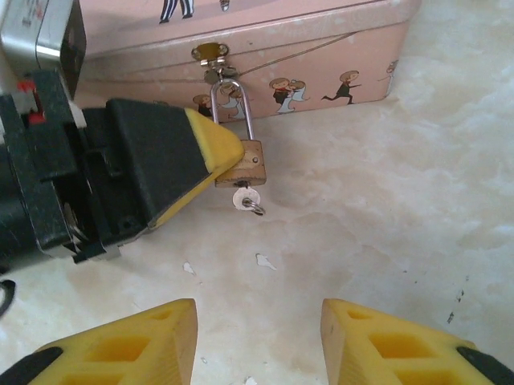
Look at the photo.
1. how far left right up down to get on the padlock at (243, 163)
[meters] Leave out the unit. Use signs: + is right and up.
[-0.008, 0.010]
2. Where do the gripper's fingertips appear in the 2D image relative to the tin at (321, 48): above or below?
below
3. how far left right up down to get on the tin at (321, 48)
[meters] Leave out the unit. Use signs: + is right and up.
[0.041, 0.070]
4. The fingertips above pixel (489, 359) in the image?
yes
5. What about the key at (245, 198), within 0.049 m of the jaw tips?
no
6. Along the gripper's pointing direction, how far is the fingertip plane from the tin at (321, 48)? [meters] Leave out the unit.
0.152
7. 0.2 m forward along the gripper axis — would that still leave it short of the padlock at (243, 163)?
no
